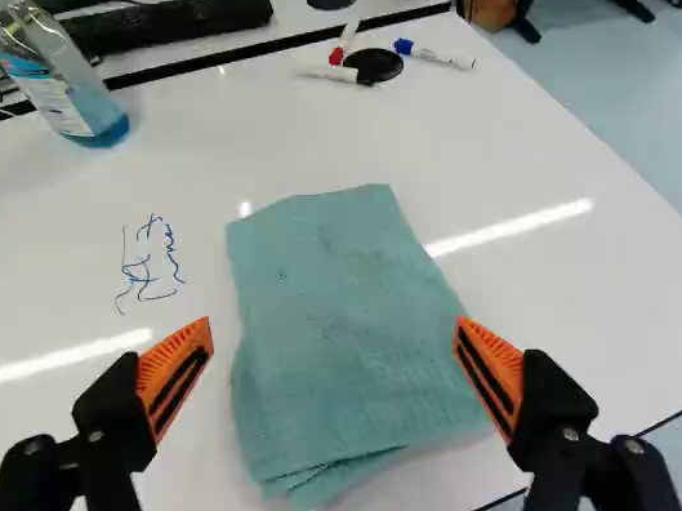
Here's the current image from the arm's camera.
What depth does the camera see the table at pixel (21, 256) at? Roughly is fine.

12 inches

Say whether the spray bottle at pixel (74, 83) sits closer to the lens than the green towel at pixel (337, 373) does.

nope

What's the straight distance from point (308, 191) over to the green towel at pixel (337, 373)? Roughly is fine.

8 inches

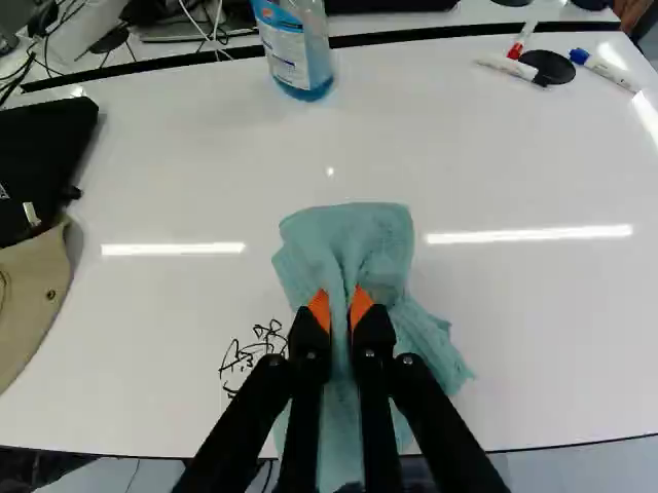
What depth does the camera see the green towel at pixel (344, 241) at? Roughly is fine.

6 inches

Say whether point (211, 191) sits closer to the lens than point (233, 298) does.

nope

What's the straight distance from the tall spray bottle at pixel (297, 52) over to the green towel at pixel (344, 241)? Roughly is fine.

13 inches

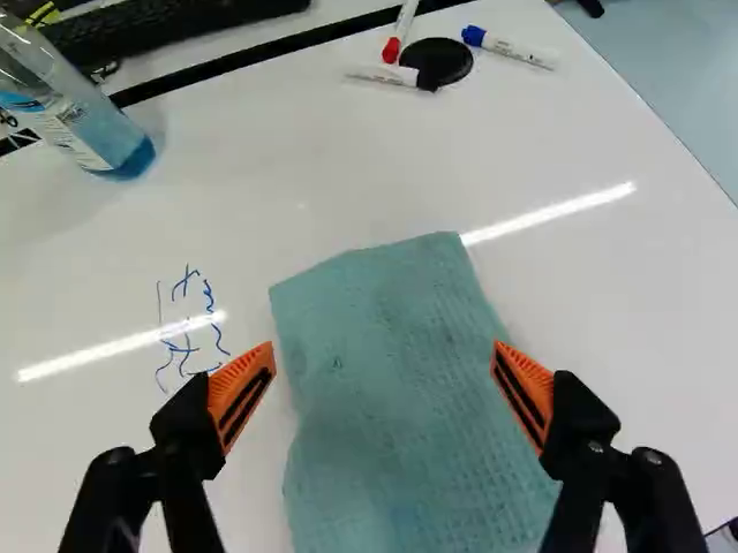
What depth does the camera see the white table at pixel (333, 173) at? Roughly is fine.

12 inches

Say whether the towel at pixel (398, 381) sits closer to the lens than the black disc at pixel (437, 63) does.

yep

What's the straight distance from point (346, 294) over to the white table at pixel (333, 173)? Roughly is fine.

6 inches

